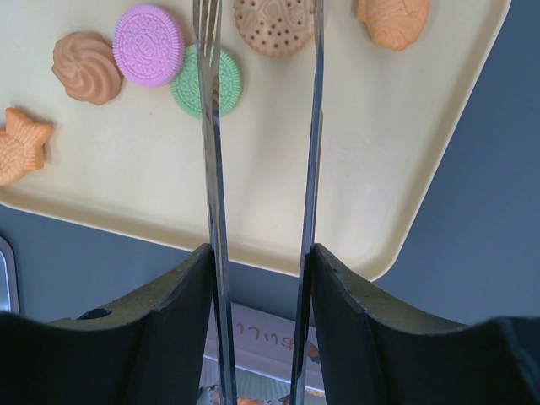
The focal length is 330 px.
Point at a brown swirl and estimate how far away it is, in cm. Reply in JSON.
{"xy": [85, 67], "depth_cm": 19.4}
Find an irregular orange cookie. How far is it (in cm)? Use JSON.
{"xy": [394, 21], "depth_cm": 17.5}
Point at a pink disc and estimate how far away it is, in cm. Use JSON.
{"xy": [148, 45], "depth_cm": 18.9}
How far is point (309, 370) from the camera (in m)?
0.24
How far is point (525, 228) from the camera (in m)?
0.23
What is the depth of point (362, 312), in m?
0.08
